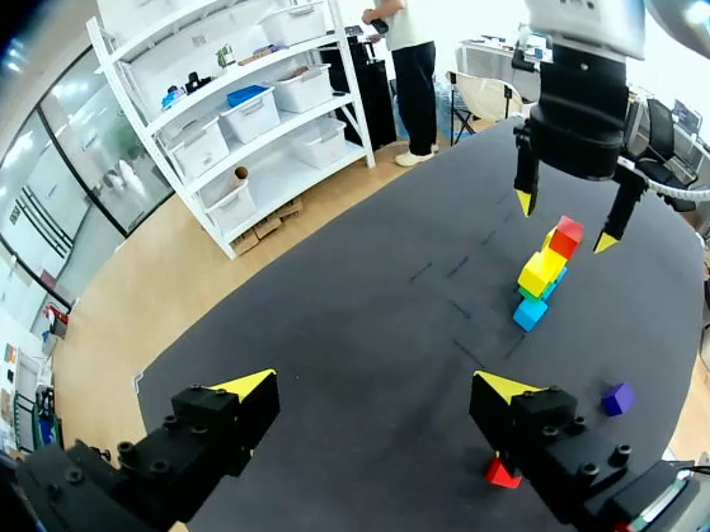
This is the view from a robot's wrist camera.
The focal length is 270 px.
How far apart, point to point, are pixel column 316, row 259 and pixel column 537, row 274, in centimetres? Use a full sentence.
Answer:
The distance from pixel column 316, row 259 to pixel column 537, row 274 is 31.0 centimetres.
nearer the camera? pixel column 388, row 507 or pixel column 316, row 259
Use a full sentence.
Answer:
Of pixel column 388, row 507 and pixel column 316, row 259, nearest the camera position is pixel column 388, row 507.
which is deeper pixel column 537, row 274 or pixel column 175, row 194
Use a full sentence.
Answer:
Of pixel column 537, row 274 and pixel column 175, row 194, the one sitting further away is pixel column 175, row 194.
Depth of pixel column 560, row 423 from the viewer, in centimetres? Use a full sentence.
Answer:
The photo places pixel column 560, row 423 at a depth of 4.9 centimetres.
